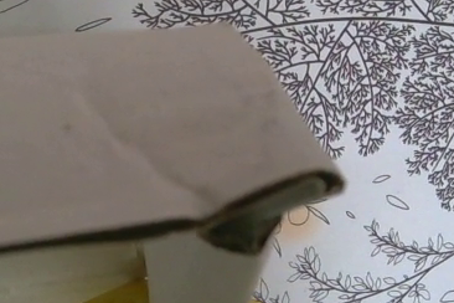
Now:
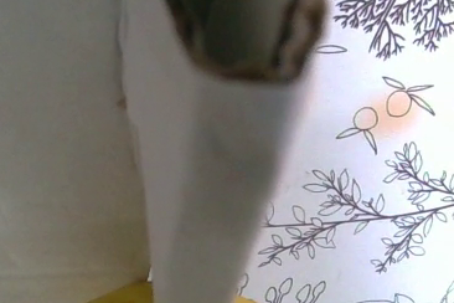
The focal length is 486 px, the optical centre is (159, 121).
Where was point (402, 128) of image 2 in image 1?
[302, 234]
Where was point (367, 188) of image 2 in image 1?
[274, 286]
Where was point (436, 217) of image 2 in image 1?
out of view
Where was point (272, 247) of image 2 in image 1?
out of view
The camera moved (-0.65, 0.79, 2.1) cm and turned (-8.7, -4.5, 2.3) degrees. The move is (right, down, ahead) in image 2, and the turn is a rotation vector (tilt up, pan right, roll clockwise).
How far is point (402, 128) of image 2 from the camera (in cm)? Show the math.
Match in image 1: (302, 234)
Lens distortion: small
Without the rotation = (302, 234) rotated by (8.7, 4.5, -2.3) degrees = (344, 154)
Disparity in x = 344 - 402 = -58 px
Pixels from centre = 344 - 159 = 185 px
Depth = (focal length * move right - pixels from centre * move ahead) / disparity = (486 * (-0.65) - 185 * 2.1) / (-58) = (-315.9 - 388.5) / (-58) = -704.4 / (-58) = 12.1 cm
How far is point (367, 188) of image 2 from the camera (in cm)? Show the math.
Match in image 1: (274, 286)
Lens distortion: small
Without the rotation = (274, 286) rotated by (8.7, 4.5, -2.3) degrees = (315, 204)
Disparity in x = 315 - 367 = -52 px
Pixels from centre = 315 - 159 = 156 px
Depth = (focal length * move right - pixels from centre * move ahead) / disparity = (486 * (-0.65) - 156 * 2.1) / (-52) = (-315.9 - 327.6) / (-52) = -643.5 / (-52) = 12.4 cm
